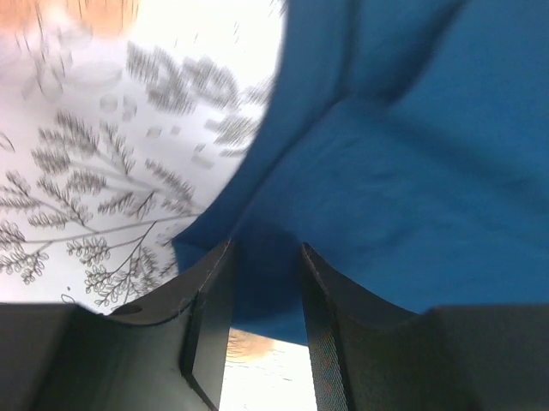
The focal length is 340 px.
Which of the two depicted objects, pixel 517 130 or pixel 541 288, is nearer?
pixel 517 130

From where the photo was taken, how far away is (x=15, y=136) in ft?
0.461

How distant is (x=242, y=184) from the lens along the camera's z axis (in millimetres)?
152

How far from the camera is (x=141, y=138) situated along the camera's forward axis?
14.5 cm

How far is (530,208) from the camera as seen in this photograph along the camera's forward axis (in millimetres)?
148

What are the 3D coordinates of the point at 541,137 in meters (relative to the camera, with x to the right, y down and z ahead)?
(0.112, -0.029, 0.135)

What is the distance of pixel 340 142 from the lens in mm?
145

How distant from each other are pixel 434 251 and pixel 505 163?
48 millimetres

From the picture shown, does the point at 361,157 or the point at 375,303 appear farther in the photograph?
the point at 361,157

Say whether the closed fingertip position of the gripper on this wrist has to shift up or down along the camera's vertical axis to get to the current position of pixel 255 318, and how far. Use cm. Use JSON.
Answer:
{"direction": "down", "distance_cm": 3.5}

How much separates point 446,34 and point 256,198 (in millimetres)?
104

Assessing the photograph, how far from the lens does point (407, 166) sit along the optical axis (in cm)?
14.7

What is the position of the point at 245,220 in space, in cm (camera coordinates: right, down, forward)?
(-1.0, 0.5, 15.3)

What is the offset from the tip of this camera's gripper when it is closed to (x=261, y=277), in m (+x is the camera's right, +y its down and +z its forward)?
(-0.002, 0.014, 0.008)

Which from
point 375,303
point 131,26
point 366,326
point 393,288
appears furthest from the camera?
point 393,288

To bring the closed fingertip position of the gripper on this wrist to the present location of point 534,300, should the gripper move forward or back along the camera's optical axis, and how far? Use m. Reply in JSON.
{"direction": "forward", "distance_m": 0.019}

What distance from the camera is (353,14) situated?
0.137 m

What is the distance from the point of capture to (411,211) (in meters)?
0.151

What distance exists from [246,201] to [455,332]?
4.90 inches

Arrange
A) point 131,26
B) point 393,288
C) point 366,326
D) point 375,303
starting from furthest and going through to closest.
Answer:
point 393,288 > point 131,26 > point 375,303 > point 366,326

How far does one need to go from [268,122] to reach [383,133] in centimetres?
5.0

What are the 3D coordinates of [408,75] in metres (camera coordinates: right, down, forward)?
(0.059, -0.056, 0.140)

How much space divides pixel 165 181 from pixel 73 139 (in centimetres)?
4.2

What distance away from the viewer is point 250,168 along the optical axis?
151 mm

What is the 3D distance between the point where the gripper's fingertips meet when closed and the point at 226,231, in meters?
0.020

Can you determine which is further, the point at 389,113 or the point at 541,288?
the point at 541,288

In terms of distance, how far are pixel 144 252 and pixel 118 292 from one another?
0.97 inches
